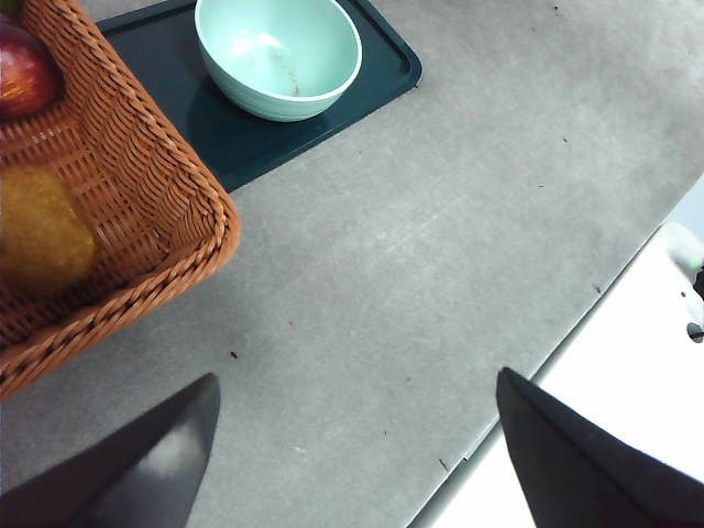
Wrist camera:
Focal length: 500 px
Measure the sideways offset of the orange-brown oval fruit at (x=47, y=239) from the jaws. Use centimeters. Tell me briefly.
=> Probably 16.3 centimeters left.
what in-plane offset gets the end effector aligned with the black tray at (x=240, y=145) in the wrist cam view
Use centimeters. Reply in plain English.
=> Needs 9.2 centimeters left and 2.3 centimeters up to point at the black tray.
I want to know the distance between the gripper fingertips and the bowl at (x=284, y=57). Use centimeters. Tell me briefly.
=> Close to 36.8 centimeters.
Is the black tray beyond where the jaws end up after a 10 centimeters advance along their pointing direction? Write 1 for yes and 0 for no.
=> 1
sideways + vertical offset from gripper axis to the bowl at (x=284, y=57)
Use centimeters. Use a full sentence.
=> It's 6.5 centimeters left and 8.7 centimeters up in the gripper's frame.
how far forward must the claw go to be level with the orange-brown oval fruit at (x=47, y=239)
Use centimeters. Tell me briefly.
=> That'd be 14.3 centimeters.
